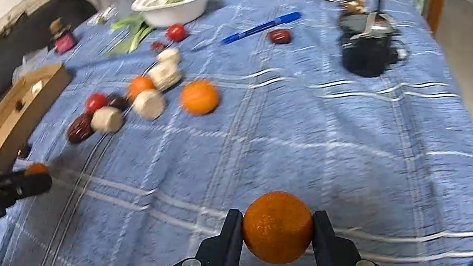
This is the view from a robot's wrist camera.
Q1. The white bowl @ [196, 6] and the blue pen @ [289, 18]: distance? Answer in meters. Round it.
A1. 0.16 meters

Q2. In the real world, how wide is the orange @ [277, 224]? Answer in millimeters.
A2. 30 millimeters

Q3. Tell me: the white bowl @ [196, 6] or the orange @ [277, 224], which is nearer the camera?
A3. the orange

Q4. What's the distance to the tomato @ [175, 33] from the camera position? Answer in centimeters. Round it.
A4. 34 centimeters

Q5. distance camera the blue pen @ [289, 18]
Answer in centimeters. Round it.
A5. 36 centimeters

